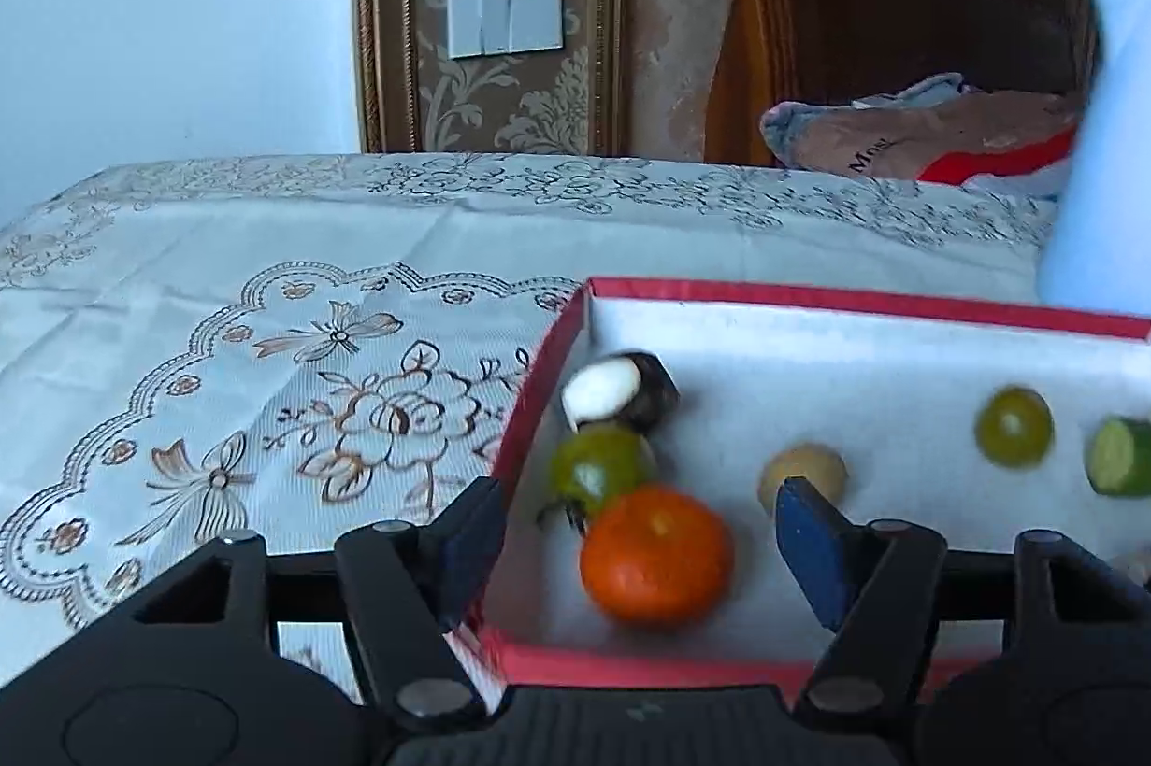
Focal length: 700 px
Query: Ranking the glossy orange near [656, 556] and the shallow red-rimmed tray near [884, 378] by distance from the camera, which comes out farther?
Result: The shallow red-rimmed tray, it's more distant.
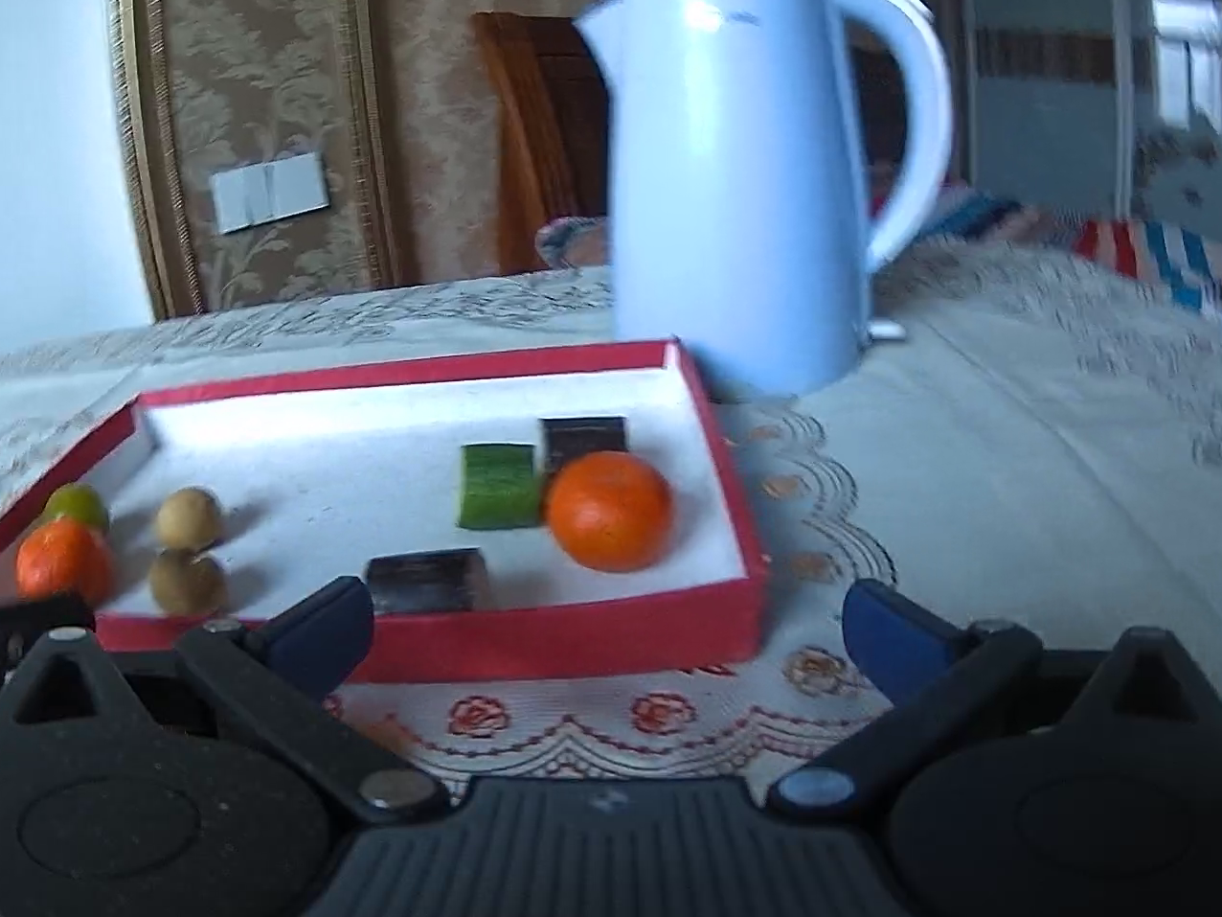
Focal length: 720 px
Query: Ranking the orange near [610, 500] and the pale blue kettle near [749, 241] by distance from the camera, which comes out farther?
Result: The pale blue kettle, it's more distant.
